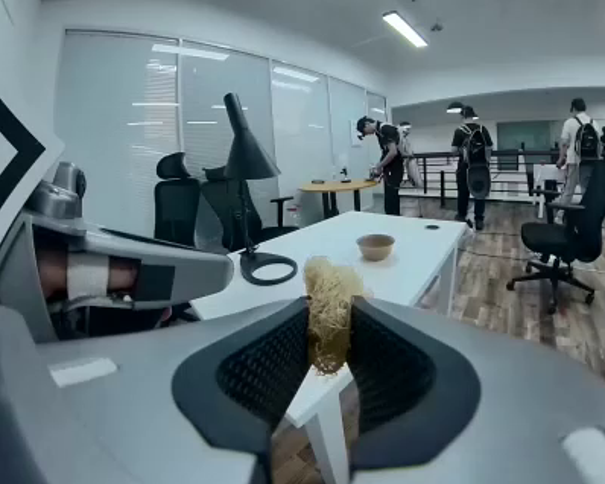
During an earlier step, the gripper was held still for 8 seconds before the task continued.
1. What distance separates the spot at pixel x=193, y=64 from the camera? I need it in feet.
5.7 feet.
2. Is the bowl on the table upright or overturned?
The bowl is upright.
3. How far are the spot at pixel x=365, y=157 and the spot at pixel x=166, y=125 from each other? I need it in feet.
10.3 feet.
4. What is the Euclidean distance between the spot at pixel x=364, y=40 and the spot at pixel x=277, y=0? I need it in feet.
5.9 feet.
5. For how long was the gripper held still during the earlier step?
8 seconds
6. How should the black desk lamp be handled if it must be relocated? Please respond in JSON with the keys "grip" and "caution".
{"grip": "Hold the lamp by its upright stem and support its base.", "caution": "Keep it upright and avoid striking the lampshade."}
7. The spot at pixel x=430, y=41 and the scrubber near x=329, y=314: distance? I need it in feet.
16.8 feet.
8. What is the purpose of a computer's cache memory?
Cache memory stores frequently used data so that the processor can access it quickly.
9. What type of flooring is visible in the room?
The room has a wood-patterned floor in mixed brown tones.
